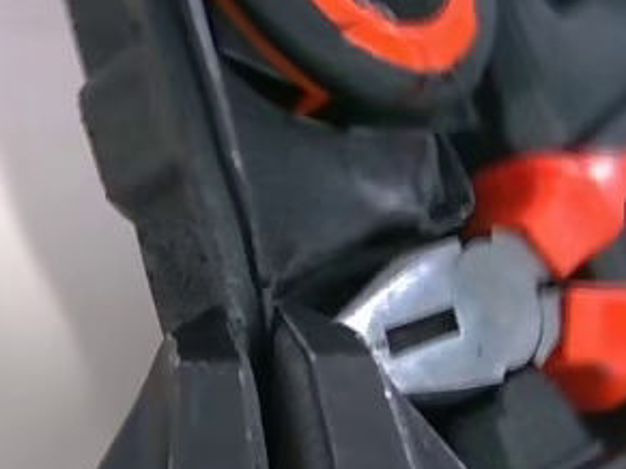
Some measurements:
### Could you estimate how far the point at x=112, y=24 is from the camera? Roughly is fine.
0.10 m

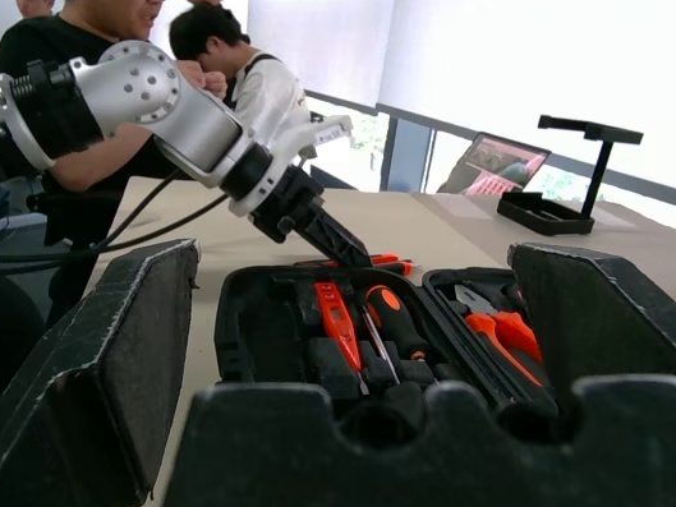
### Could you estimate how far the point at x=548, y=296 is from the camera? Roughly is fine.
0.09 m

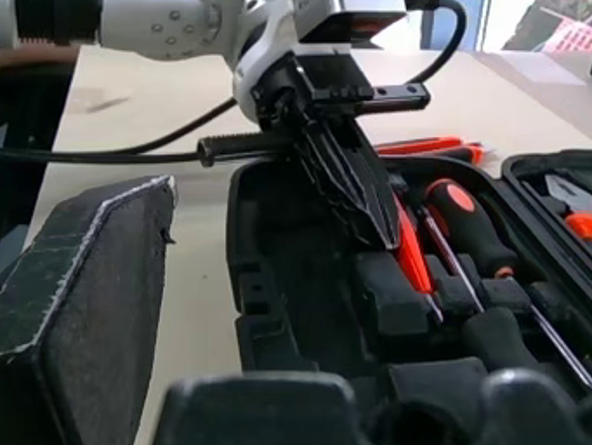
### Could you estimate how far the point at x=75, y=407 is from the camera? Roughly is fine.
0.06 m

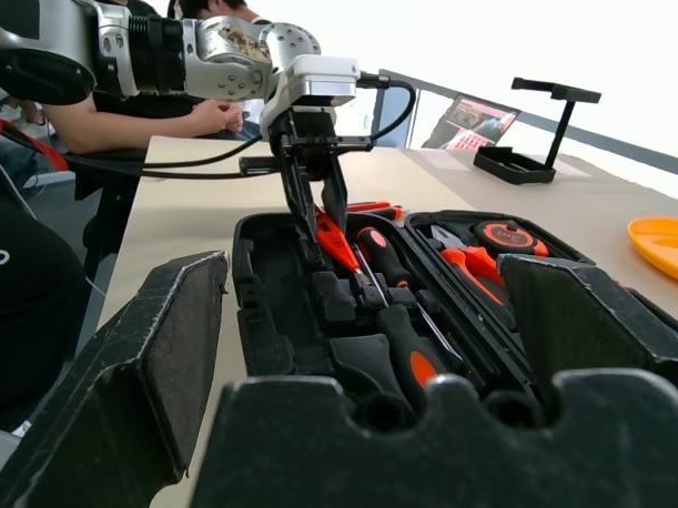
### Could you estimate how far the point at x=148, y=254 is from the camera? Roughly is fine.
0.35 m

